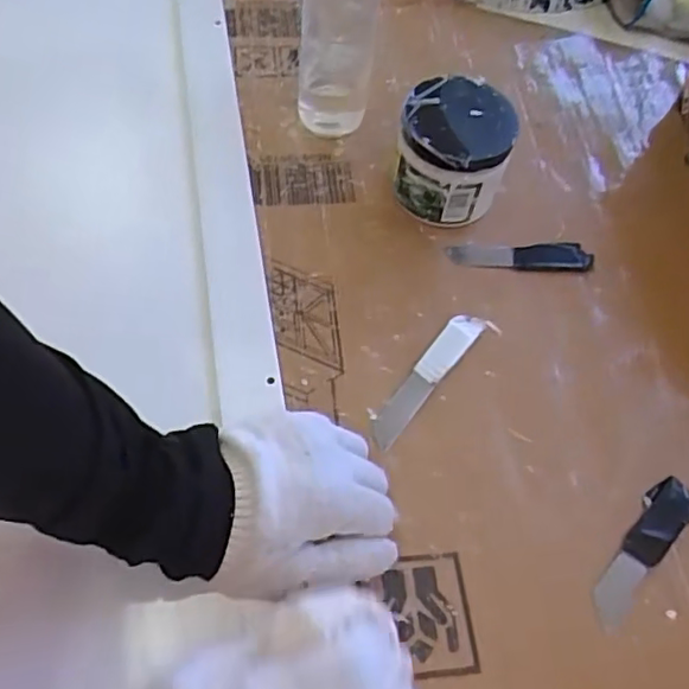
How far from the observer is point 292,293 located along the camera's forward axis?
49.8cm

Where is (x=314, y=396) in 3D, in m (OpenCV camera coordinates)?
(-0.019, 0.034, 0.464)

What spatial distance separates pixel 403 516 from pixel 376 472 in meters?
0.04

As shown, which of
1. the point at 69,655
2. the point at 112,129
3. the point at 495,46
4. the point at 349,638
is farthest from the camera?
the point at 112,129

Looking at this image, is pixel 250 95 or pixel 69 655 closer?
pixel 69 655

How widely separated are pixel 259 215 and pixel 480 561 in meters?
0.29

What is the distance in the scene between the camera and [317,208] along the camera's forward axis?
0.54 m

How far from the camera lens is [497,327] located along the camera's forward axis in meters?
0.49

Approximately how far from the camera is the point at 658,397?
18.55 inches

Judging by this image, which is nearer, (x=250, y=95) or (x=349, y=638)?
(x=349, y=638)

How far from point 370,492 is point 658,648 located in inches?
7.13

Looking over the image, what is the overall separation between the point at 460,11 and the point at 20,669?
601 millimetres

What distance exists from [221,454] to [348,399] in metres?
0.10

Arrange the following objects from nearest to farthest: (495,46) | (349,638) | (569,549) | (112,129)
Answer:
(349,638), (569,549), (495,46), (112,129)

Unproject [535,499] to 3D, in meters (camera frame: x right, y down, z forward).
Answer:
(0.117, 0.095, 0.440)

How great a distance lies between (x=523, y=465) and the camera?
0.45 metres

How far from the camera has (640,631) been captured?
40.3 centimetres

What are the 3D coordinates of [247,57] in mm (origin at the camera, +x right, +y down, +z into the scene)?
(-83, -245, 602)

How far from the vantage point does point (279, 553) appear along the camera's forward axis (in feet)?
1.21

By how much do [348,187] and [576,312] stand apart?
193 millimetres

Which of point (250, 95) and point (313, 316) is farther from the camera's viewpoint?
point (250, 95)

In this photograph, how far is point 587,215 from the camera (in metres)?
0.54

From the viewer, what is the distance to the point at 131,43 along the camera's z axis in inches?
32.50
